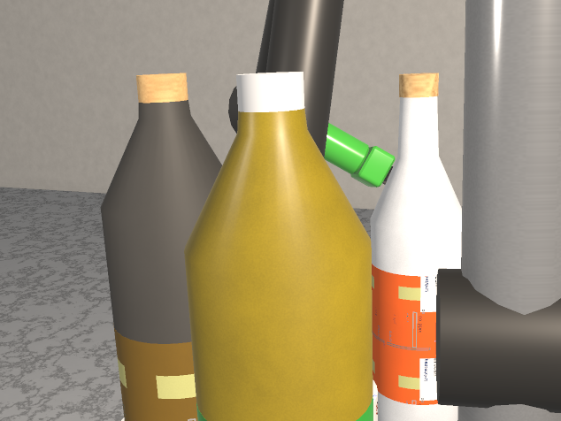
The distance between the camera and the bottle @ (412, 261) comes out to 19 inches.
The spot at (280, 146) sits 11 inches from the camera.
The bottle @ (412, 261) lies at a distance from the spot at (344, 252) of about 9 inches.
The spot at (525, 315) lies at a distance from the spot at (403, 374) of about 9 inches.
